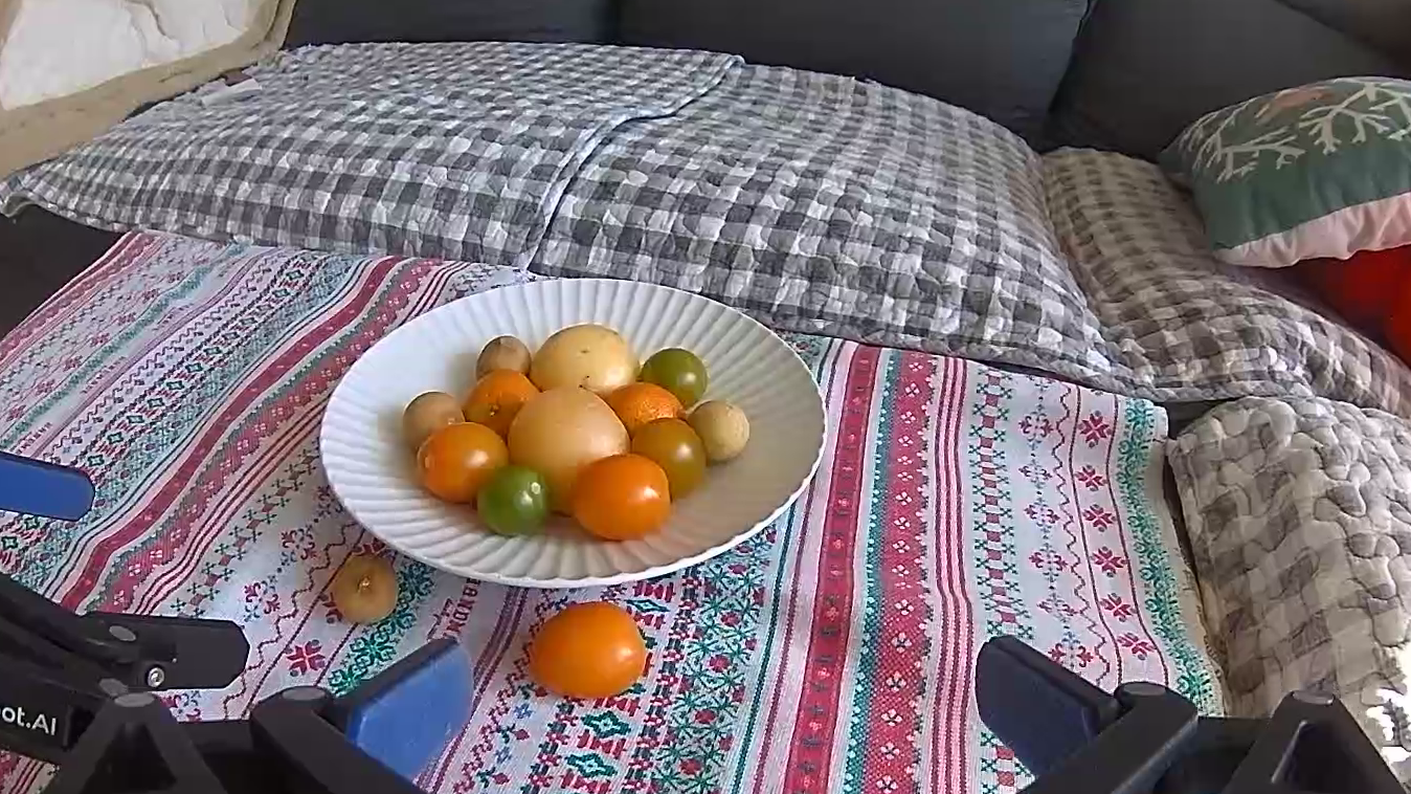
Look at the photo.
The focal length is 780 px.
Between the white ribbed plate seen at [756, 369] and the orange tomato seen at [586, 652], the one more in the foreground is the orange tomato.
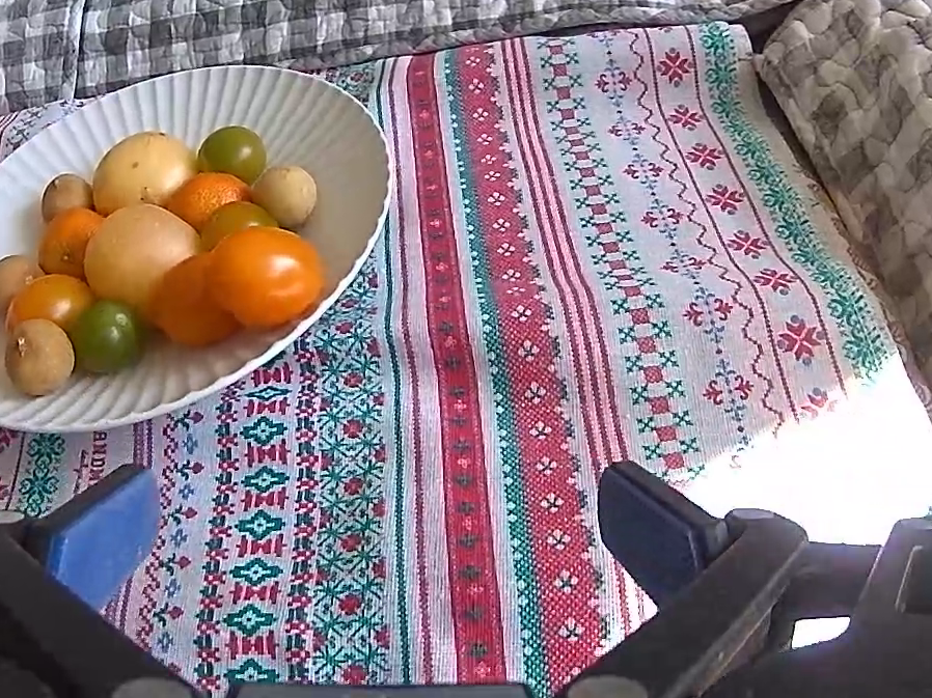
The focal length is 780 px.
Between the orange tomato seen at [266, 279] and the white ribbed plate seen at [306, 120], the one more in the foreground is the orange tomato.
